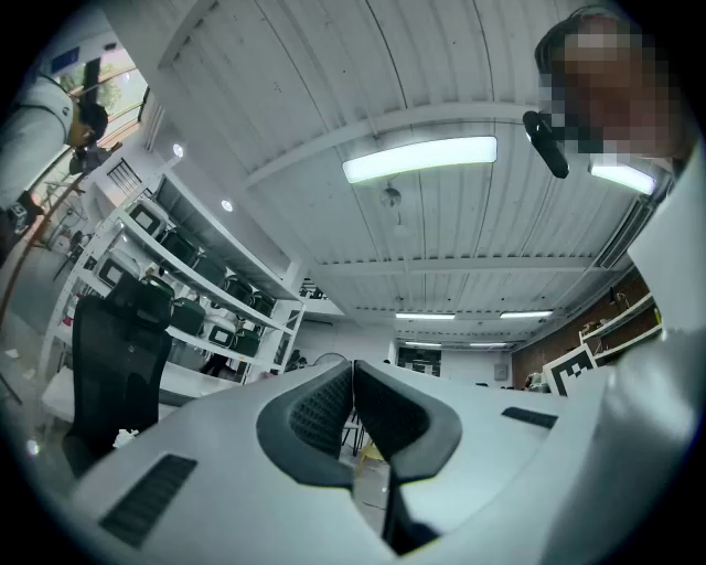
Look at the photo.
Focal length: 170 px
For this image, determine the depth of the spot at pixel [279, 290]. Answer in meters.
2.16 m
Relative to the camera, is the spot at pixel [205, 290] farther off than the spot at pixel [359, 194]? Reply YES or NO.
NO
how far is the spot at pixel [265, 139] from the spot at pixel [274, 278] in real life
Answer in meters.
1.70 m
What's the depth to the spot at pixel [274, 278] (meters)?
1.86 m
